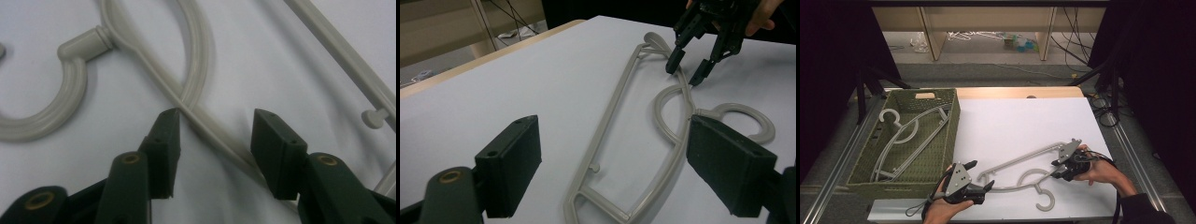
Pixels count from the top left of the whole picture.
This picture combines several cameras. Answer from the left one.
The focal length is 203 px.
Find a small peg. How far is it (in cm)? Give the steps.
Pixel: (374, 117)
Edge pixels: (363, 121), (386, 118)
Apparent size = √((386 - 363)² + (121 - 118)²) = 23 px
Actual size ≈ 1.3 cm
Depth = focal length · actual size / apparent size = 203 · 1.3 / 23 = 11.5 cm
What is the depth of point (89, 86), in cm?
11.4
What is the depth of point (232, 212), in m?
0.104
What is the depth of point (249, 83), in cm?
12.0
